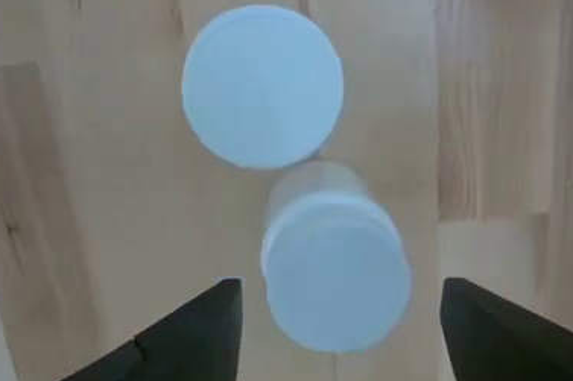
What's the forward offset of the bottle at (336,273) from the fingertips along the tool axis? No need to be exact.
0.01 m
